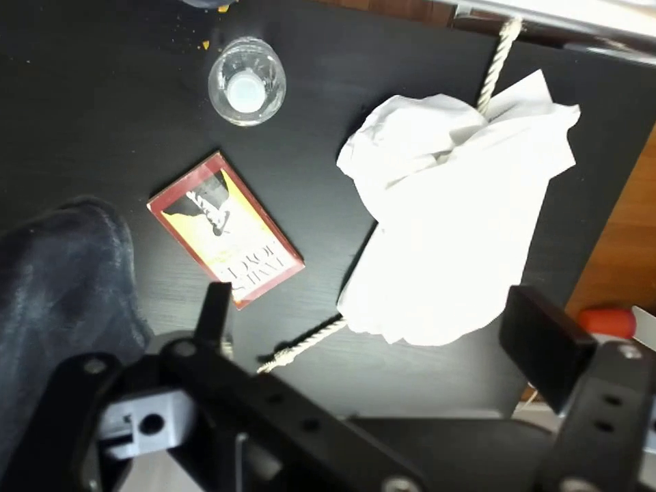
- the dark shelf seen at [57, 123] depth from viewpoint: 57.6 cm
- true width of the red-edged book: 11.3 cm
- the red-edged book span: 19.3 cm
